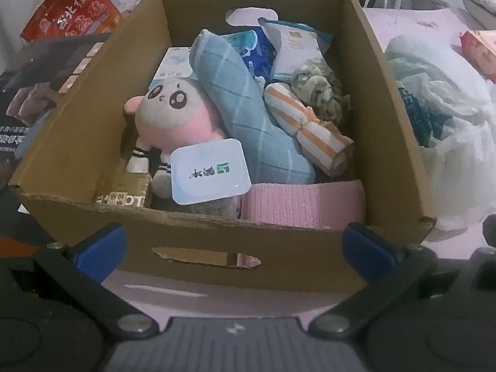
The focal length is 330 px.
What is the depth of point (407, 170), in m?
0.19
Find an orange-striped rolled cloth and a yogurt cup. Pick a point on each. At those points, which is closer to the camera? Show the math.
Orange-striped rolled cloth: pixel (310, 129), depth ≈ 30.9 cm
Yogurt cup: pixel (208, 174), depth ≈ 25.1 cm
Depths: 25.1 < 30.9
Closer to the camera: yogurt cup
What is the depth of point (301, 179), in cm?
28.4
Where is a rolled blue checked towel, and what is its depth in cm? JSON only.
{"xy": [245, 107], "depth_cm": 29.1}
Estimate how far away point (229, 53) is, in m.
0.30
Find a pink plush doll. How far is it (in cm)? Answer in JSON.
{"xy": [168, 111], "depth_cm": 30.2}
